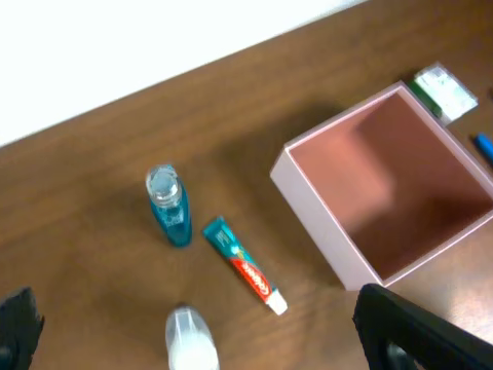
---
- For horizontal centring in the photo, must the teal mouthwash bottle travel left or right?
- Right.
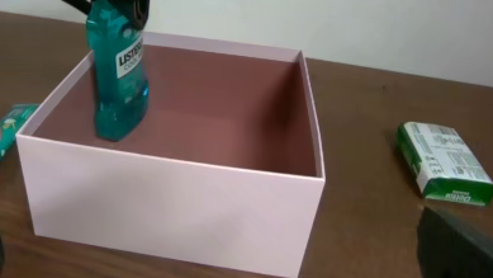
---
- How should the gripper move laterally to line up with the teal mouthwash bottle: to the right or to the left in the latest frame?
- Left.
